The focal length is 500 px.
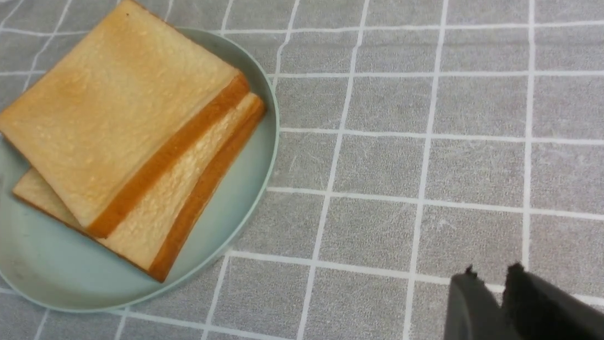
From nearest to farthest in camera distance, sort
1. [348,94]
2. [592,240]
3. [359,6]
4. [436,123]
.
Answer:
[592,240]
[436,123]
[348,94]
[359,6]

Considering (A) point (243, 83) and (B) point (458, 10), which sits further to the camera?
(B) point (458, 10)

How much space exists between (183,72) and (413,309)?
181 millimetres

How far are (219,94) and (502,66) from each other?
6.13 inches

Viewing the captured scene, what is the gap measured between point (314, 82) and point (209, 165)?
8.5 centimetres

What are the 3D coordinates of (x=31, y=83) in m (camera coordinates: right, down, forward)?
(-0.201, -0.064, 0.374)

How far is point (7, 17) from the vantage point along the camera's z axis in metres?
0.414

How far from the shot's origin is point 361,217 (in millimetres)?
259

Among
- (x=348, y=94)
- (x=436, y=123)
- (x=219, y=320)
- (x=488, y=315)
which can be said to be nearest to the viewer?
(x=488, y=315)

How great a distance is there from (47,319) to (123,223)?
0.232 feet

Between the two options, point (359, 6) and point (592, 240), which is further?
point (359, 6)

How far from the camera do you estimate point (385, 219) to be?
255 mm

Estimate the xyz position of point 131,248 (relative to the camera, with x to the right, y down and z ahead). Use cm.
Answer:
(-8.9, 4.1, 26.0)

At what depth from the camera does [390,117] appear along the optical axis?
28.5 centimetres

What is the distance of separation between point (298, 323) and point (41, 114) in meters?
0.199

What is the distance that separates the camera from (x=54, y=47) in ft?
1.265

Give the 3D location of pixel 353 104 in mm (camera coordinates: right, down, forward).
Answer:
(30, -38, 294)

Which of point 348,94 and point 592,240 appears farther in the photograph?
point 348,94

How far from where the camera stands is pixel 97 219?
25.6 centimetres

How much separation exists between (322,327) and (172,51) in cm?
18.1

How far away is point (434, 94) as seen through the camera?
0.285 m

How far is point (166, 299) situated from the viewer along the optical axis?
0.861 feet

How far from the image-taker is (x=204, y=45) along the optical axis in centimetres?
32.6
